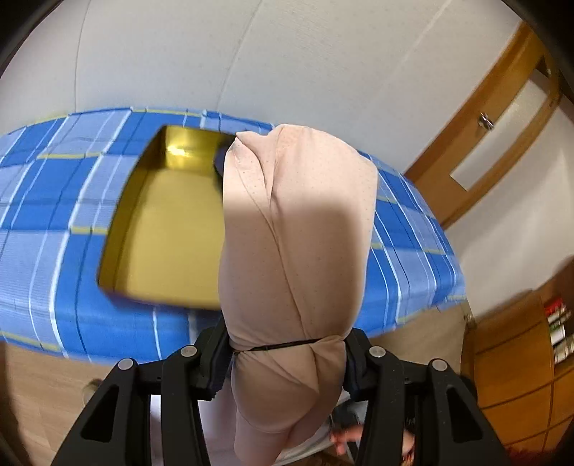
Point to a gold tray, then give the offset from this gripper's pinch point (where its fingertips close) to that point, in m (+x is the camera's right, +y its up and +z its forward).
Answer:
[169,222], offset (-0.142, 0.068, 0.121)

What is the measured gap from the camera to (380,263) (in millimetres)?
357

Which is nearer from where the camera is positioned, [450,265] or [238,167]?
[238,167]

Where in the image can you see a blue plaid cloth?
[50,201]

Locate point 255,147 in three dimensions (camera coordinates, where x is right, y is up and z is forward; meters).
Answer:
(-0.010, 0.039, 0.078)

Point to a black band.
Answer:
(283, 345)

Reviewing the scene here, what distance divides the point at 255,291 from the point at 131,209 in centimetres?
24.4

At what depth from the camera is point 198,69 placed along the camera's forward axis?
33.4 cm

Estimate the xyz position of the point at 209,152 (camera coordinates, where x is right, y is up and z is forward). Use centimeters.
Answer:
(-11.9, 15.8, 32.3)

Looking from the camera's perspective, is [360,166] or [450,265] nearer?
[360,166]

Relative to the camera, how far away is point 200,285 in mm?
231

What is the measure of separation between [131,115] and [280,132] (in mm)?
484

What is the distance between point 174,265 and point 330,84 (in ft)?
1.77

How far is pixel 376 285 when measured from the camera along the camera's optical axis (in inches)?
12.77

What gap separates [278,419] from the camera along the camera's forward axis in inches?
3.07

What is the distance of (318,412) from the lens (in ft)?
0.27

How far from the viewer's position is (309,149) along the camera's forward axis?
0.08 meters

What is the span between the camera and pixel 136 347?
0.542 ft

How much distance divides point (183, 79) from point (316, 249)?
514 millimetres
